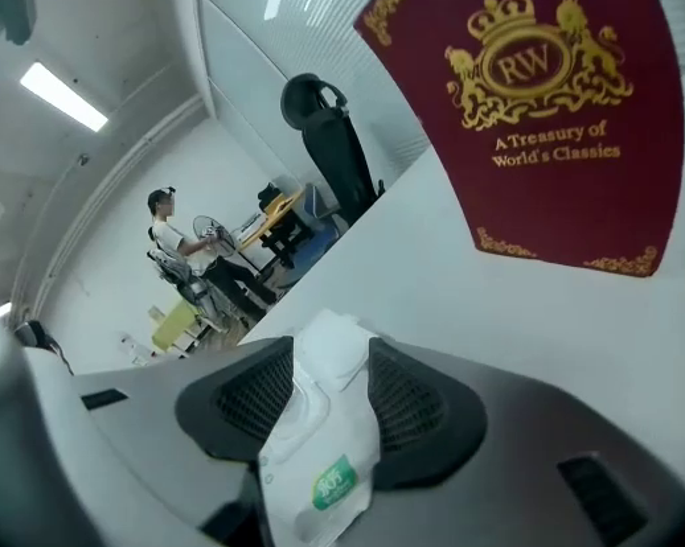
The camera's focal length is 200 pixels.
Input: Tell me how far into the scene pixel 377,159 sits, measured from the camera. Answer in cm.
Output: 89.3 cm
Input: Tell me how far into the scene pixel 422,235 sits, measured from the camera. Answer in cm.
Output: 25.8 cm
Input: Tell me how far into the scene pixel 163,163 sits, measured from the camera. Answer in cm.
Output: 215.4 cm
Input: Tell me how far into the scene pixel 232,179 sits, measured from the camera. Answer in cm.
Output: 269.4 cm
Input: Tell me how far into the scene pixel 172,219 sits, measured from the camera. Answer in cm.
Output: 248.6 cm
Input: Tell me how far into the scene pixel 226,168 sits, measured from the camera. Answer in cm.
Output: 260.4 cm
